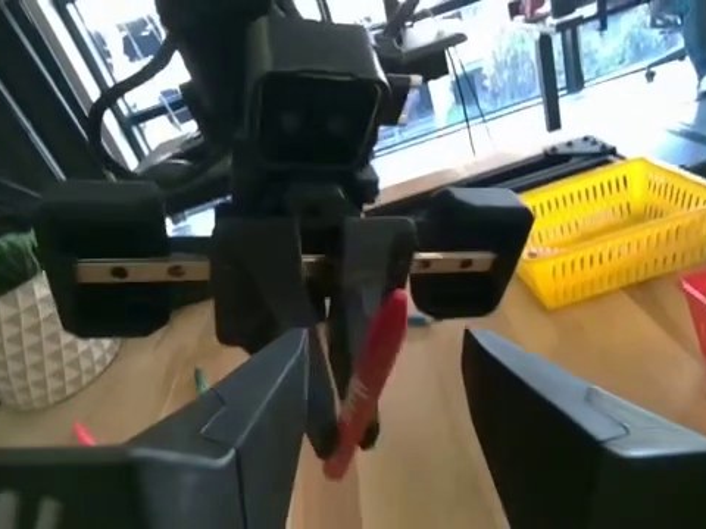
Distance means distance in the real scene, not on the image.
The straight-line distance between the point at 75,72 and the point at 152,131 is 60.7 cm.
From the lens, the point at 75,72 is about 291.6 cm away.
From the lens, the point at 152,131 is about 340.4 cm away.
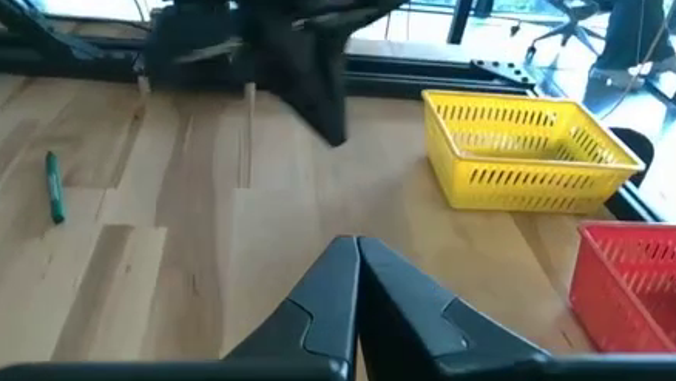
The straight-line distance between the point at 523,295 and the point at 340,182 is 16.3 cm.
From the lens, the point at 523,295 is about 34.4 cm away.
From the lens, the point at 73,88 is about 48.0 cm away.
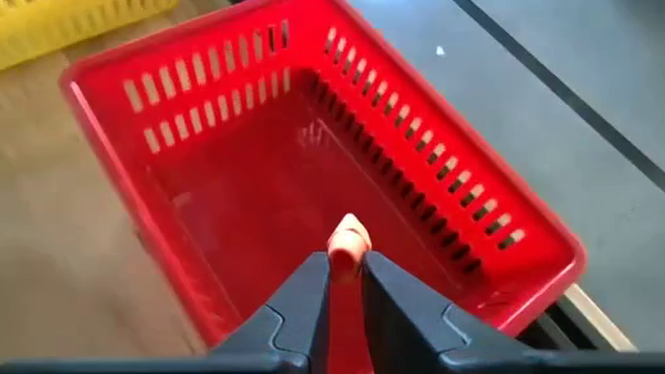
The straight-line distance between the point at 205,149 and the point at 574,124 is 100.8 cm.
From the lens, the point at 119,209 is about 17.5 cm away.
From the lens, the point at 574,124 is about 98.2 cm away.
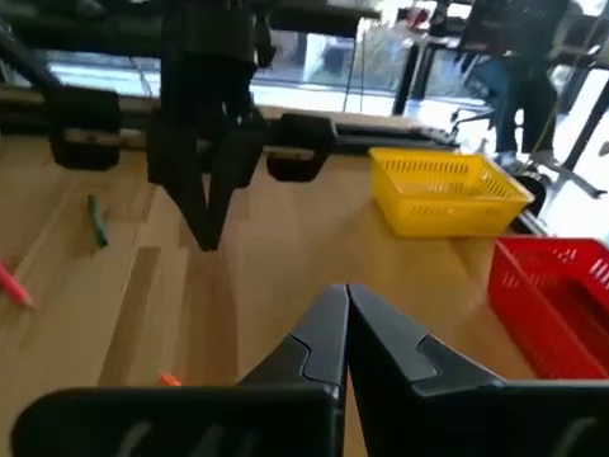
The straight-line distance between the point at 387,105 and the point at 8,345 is 328.4 cm.
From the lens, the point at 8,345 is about 27.4 cm away.
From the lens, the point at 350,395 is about 27.1 cm away.
